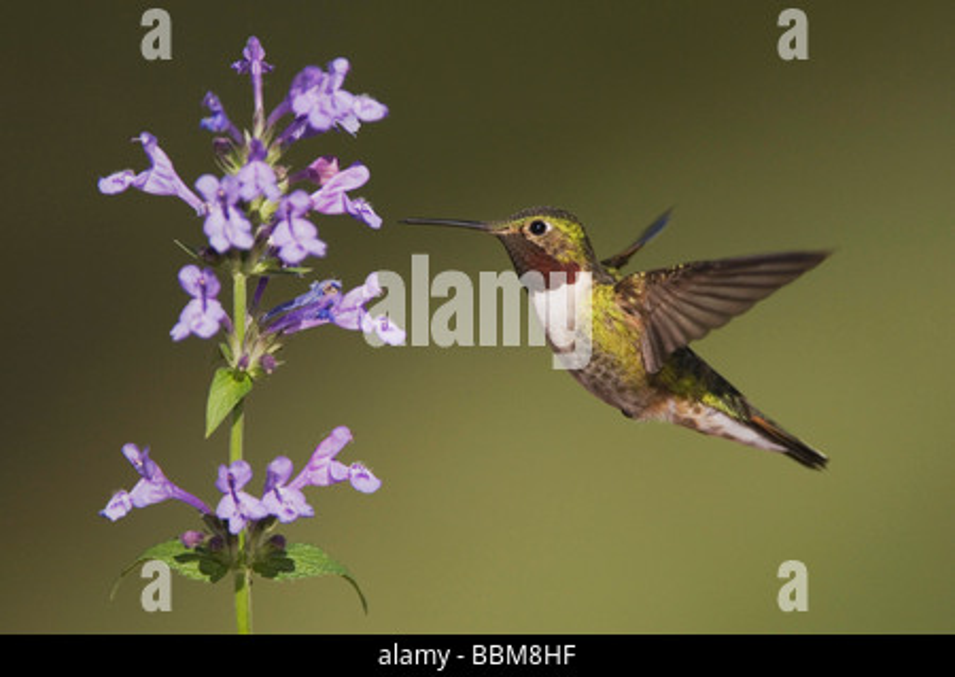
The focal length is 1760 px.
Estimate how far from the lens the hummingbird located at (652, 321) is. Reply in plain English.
It's about 363 millimeters away.
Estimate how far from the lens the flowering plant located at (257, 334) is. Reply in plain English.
It's about 309 millimeters away.
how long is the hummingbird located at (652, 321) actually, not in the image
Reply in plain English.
Looks like 102 millimeters.
